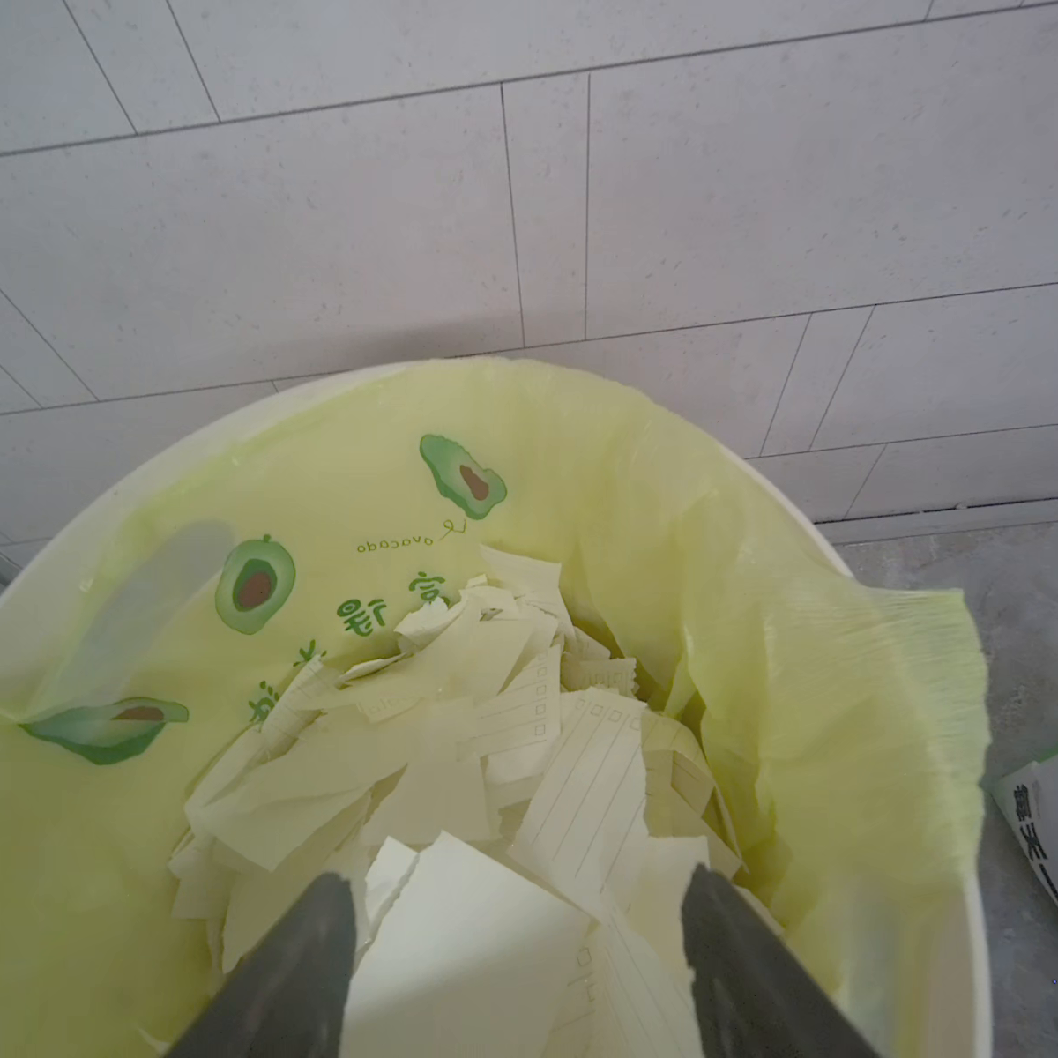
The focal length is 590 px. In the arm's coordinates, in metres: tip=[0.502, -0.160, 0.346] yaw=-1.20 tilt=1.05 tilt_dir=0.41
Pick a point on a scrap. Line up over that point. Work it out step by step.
Scrap: pixel (478, 926)
Spot straight below the gripper: (545, 925)
Gap right in the image ~ -0.021 m
Gap up in the image ~ -0.001 m
Image right, in the arm's axes = (cos(yaw), sin(yaw)) = (cos(-1.20), sin(-1.20)) = (0.362, -0.932)
Image up, in the arm's axes = (-sin(yaw), cos(yaw)) = (0.932, 0.362)
Move = gap right * image right + gap up * image up = -0.021 * (0.362, -0.932) + (-0.001) * (0.932, 0.362) = (-0.009, 0.019) m
Goal = tip + move = (0.502, -0.160) + (-0.009, 0.019) = (0.493, -0.141) m
Length of the move = sqrt((-0.009)**2 + 0.019**2) = 0.021 m
Lined up already (within 0.02 m)? 0.021 >= 0.02, so no
